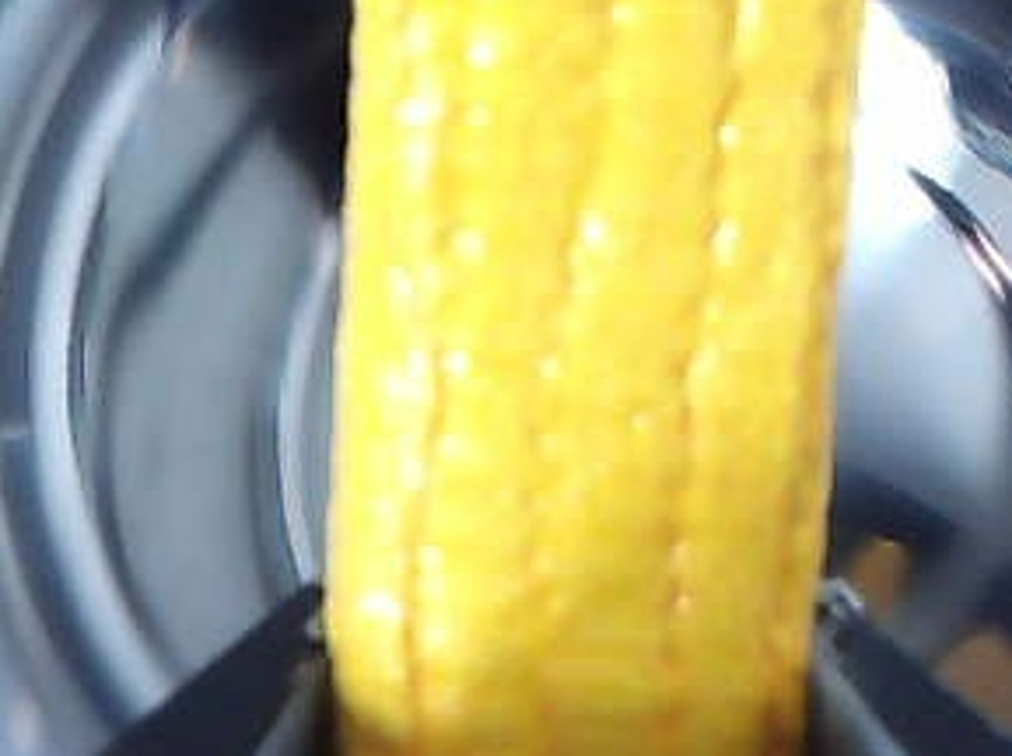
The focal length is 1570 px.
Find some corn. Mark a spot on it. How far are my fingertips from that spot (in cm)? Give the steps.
Where the fingertips would meet: pixel (583, 621), depth ~ 13.4 cm
Corn: pixel (593, 292), depth ~ 10.4 cm
Forward = object depth - fingertip depth = 10.4 - 13.4 = -3.0 cm
Right of the fingertips ~ 0.1 cm
Down from the fingertips ~ -2.8 cm
Distance = sqrt(forward**2 + right**2 + down**2) = sqrt((-3.0)**2 + 0.1**2 + (-2.8)**2) = 4.1 cm
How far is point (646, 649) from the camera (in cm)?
10.5
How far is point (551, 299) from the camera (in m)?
0.104
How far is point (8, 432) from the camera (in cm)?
28.1
